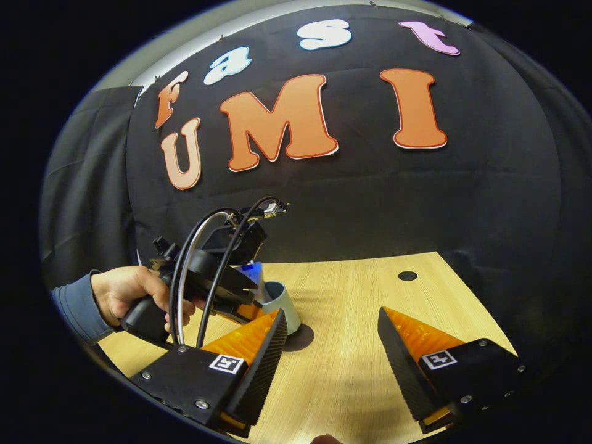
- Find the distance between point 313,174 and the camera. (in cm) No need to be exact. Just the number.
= 56
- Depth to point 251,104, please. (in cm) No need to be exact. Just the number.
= 53
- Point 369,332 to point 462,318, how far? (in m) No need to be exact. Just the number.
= 0.20
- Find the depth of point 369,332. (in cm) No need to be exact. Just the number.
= 32
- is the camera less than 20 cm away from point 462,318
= No.
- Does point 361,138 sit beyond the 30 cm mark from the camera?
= Yes.
